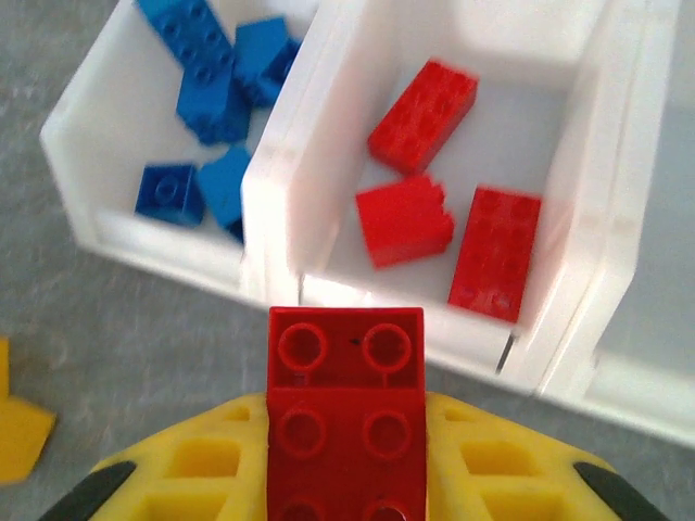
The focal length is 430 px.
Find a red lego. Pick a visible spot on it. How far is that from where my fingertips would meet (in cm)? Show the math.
Where the fingertips would meet: at (353, 416), depth ≈ 9.3 cm
Red lego: at (489, 284), depth ≈ 19.3 cm
Ahead = object depth − fingertip depth = 19.3 − 9.3 = 10.0 cm
Right of the fingertips ≈ 6.2 cm
Down from the fingertips ≈ -2.2 cm
Straight-line distance = √(ahead² + right² + down²) = √(10.0² + 6.2² + (-2.2)²) = 12.0 cm
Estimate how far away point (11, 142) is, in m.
0.310
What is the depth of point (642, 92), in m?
0.149
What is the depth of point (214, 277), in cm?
20.7
